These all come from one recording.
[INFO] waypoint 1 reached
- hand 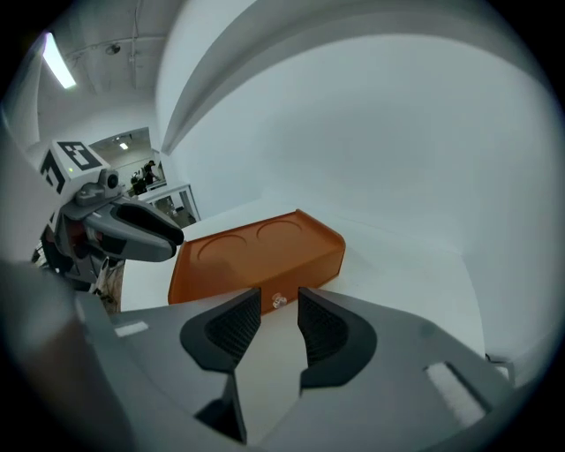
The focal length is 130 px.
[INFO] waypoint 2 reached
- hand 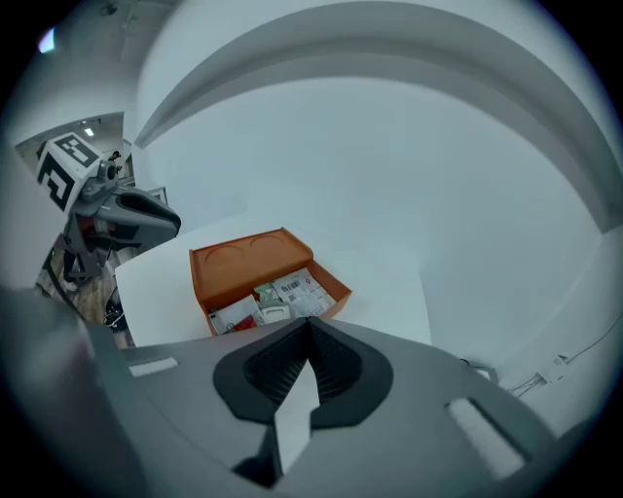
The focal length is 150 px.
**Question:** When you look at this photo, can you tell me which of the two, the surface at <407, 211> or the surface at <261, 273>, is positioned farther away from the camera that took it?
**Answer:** surface at <407, 211>

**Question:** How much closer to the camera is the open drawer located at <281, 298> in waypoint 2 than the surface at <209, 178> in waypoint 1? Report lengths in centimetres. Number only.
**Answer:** 78.8

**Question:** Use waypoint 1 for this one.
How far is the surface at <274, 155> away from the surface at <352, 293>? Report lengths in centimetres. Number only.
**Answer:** 53.8

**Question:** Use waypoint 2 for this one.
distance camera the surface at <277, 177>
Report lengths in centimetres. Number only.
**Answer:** 56.5

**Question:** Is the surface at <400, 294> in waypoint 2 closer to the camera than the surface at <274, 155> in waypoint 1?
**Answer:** yes

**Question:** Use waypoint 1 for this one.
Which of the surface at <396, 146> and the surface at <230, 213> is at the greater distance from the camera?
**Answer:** surface at <230, 213>

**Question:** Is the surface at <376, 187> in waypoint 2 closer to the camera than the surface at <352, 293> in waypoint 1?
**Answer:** no

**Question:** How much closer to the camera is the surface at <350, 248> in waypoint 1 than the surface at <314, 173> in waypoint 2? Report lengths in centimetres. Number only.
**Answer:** 19.9

